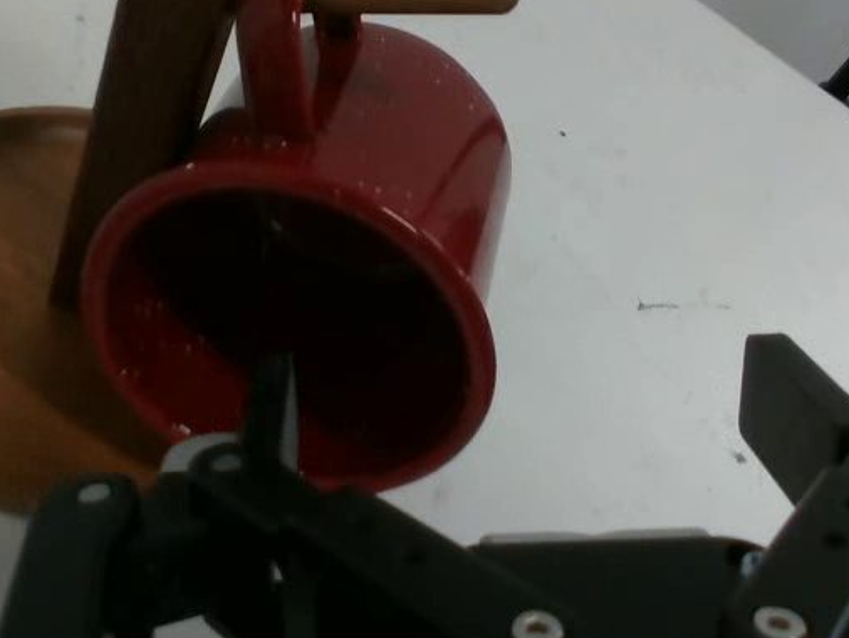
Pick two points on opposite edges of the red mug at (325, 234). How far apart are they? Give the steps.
Physical span: about 7.7 cm
Edges: (190, 156), (489, 329)
Span in pixels = sqrt((489 - 190)^2 + (329 - 156)^2) = 345 px
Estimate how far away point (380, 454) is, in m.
0.269
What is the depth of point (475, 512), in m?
0.344
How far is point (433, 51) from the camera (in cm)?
27.8
